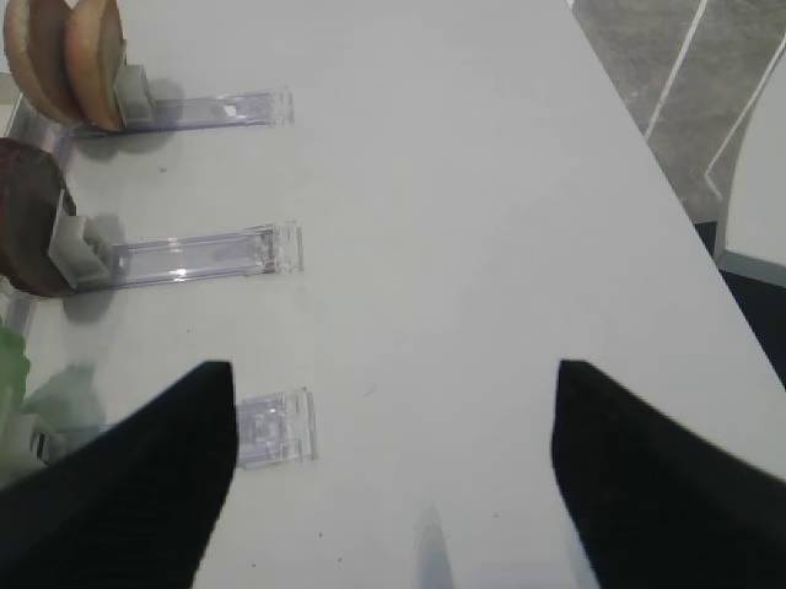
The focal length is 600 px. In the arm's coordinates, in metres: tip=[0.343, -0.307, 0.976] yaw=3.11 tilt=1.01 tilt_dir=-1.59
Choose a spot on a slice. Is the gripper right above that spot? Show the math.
Slice: pixel (33, 25)
Going straight down, the gripper lands at: (394, 572)
Gap right in the image ≈ -0.194 m
Gap up in the image ≈ 0.246 m
Image right, in the arm's axes = (cos(yaw), sin(yaw)) = (cos(3.11), sin(3.11)) = (-1.000, 0.032)
Image up, in the arm's axes = (-sin(yaw), cos(yaw)) = (-0.032, -1.000)
Move = gap right × image right + gap up × image up = -0.194 × (-1.000, 0.032) + 0.246 × (-0.032, -1.000) = (0.186, -0.252) m
Goal = tip + move = (0.343, -0.307) + (0.186, -0.252) = (0.529, -0.559) m
Distance to move = √(0.186² + (-0.252)²) = 0.313 m
Lined up (within 0.02 m)? 0.313 ≥ 0.02, so no
